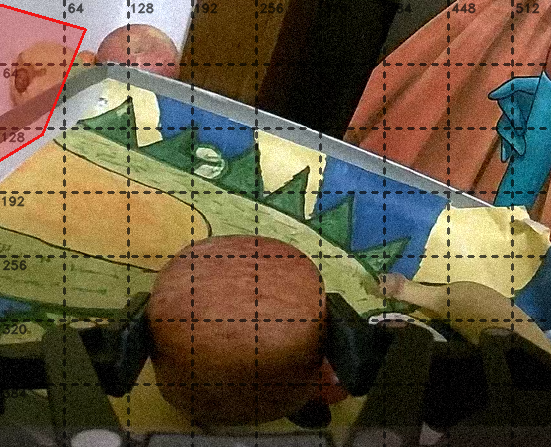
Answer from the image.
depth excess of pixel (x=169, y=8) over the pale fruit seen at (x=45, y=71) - 11.5 centimeters.
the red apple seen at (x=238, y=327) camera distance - 12.1 centimeters.
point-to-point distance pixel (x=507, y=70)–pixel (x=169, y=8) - 43.7 centimeters.
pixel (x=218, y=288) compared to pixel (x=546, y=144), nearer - Pixel (x=218, y=288).
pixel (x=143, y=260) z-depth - 22.3 centimeters.
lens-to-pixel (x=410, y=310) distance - 26.3 centimeters.
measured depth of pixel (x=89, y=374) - 8.1 centimeters.
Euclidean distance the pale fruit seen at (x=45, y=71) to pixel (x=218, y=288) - 22.8 centimeters.
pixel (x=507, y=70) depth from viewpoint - 55.8 centimeters.
